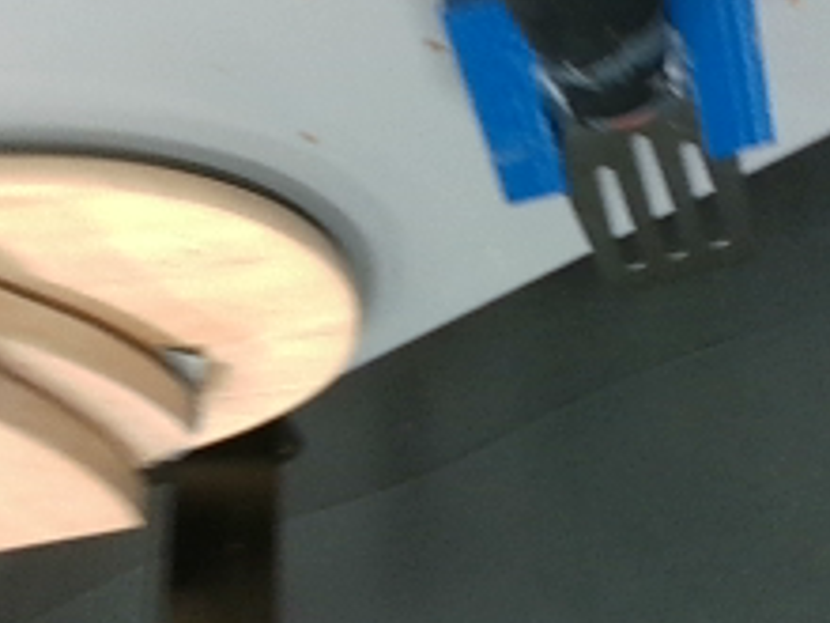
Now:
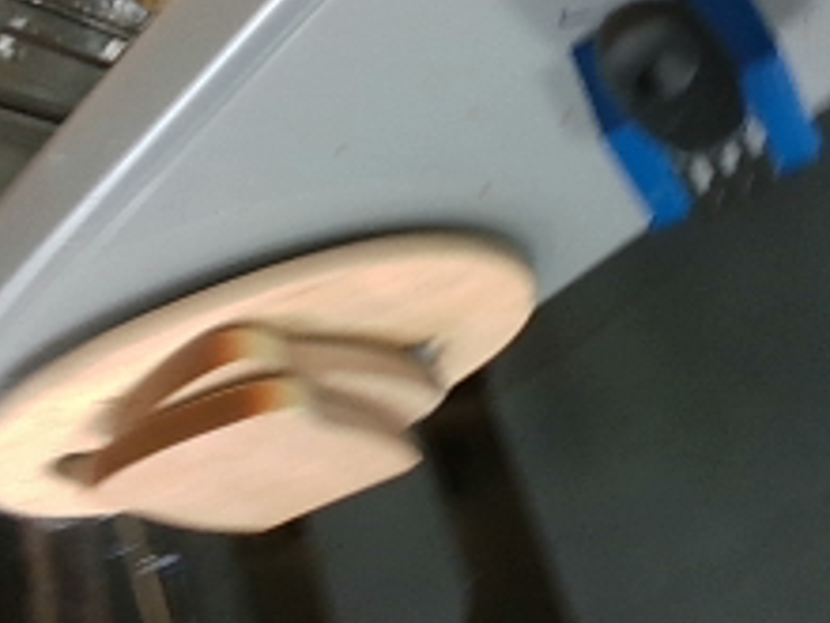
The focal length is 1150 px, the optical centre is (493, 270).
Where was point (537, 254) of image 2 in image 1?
[379, 270]
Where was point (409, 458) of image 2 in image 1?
[127, 513]
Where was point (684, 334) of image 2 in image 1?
[575, 471]
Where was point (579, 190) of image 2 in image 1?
[444, 184]
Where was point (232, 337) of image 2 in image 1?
out of view
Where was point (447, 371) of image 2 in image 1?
[218, 404]
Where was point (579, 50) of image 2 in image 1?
out of view
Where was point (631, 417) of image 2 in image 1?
[487, 562]
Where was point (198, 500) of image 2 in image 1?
out of view
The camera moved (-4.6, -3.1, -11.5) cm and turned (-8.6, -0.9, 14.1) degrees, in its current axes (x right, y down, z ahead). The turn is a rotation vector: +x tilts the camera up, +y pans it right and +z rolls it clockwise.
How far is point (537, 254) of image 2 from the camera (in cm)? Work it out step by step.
In image 1: (379, 270)
Lens distortion: small
Corrected for the turn = (379, 270) rotated by (8.6, 0.9, -14.1) degrees = (378, 124)
Disparity in x = 378 − 537 = -159 px
Pixels from centre = 378 − 493 = -115 px
Depth = (focal length × move right − pixels from centre × move ahead) / disparity = (1150 × (-4.6) − (-115) × (-11.5)) / (-159) = (-5290 − 1322.5) / (-159) = -6612.5 / (-159) = 41.6 cm
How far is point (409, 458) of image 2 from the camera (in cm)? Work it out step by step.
In image 1: (127, 513)
Lens distortion: small
Corrected for the turn = (127, 513) rotated by (8.6, 0.9, -14.1) degrees = (203, 415)
Disparity in x = 203 − 409 = -206 px
Pixels from centre = 203 − 493 = -290 px
Depth = (focal length × move right − pixels from centre × move ahead) / disparity = (1150 × (-4.6) − (-290) × (-11.5)) / (-206) = (-5290 − 3335) / (-206) = -8625 / (-206) = 41.9 cm
